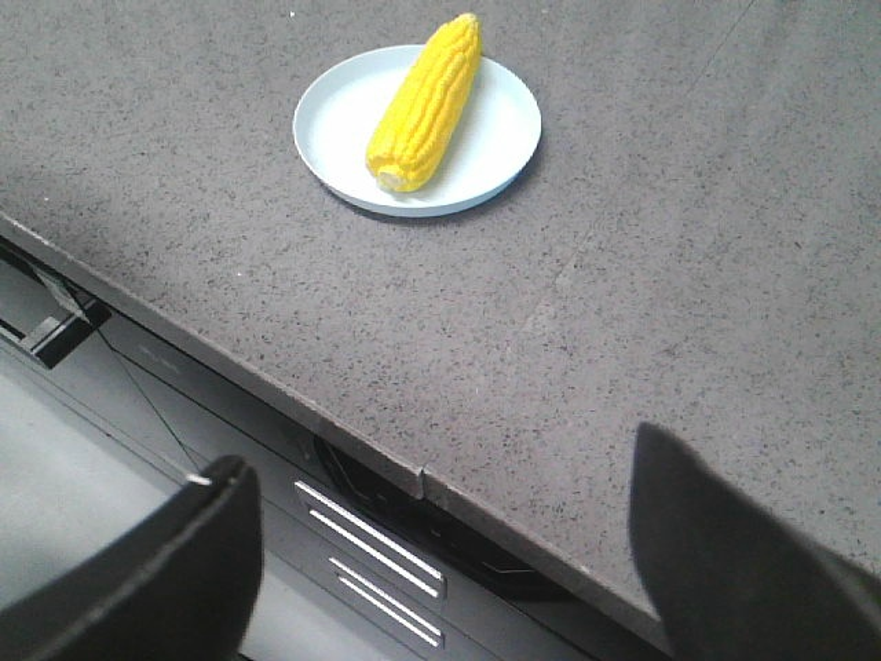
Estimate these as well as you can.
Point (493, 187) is 2 cm above the counter.
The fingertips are 23 cm off the counter.
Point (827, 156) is 0 cm above the counter.
